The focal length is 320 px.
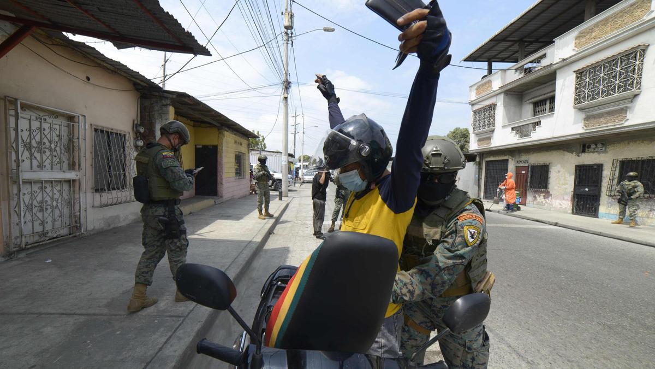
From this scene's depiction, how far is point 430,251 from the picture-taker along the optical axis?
62.9 inches

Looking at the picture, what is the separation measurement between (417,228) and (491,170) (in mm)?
19309

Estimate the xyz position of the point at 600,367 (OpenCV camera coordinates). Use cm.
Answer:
(210, 140, 243)

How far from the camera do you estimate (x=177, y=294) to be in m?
3.10

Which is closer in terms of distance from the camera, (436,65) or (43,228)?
(436,65)

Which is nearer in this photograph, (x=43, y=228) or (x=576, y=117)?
(x=43, y=228)

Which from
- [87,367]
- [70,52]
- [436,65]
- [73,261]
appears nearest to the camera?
[436,65]

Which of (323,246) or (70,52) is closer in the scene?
(323,246)

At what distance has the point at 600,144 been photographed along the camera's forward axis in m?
11.7

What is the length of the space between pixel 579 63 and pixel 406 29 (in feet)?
48.9

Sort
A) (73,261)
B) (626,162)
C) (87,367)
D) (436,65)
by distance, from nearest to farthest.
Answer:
1. (436,65)
2. (87,367)
3. (73,261)
4. (626,162)

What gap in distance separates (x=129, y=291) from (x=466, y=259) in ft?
11.1

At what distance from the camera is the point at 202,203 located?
382 inches

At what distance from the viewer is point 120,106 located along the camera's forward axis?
6641 millimetres

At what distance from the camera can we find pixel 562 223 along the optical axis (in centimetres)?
989

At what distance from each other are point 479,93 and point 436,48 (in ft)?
67.3

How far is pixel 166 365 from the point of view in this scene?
6.96 ft

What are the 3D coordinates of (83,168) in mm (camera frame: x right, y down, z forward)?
(-4254, -285, 5508)

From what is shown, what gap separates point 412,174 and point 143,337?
2.45 meters

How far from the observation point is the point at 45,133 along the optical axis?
4785 mm

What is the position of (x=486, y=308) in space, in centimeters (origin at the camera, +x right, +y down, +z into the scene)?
(55, 43, 109)

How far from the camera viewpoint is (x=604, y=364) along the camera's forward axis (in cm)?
246

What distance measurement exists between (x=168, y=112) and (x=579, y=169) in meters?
14.7
